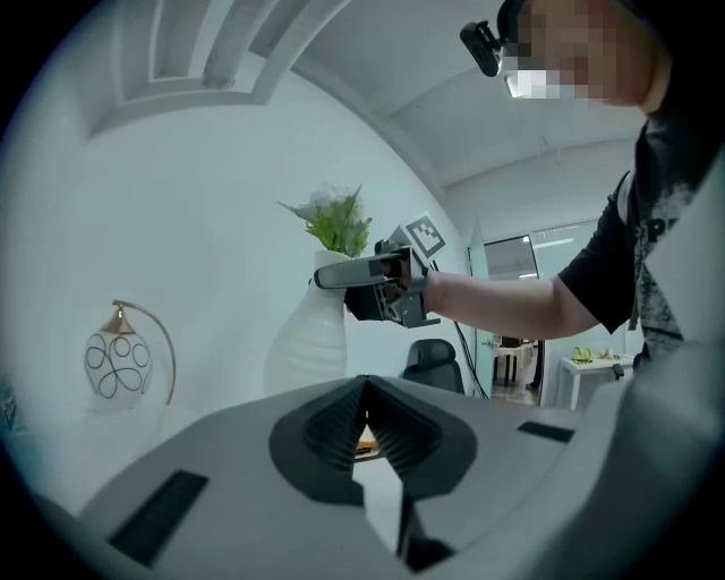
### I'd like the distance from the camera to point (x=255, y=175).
0.511 m

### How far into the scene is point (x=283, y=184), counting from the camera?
0.587 m

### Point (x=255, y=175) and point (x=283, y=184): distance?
0.117 m

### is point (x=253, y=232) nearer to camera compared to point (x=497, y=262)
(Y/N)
Y

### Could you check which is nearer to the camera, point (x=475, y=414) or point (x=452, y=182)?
point (x=475, y=414)

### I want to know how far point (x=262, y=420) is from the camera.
0.053 m

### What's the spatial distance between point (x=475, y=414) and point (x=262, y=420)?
0.087 m

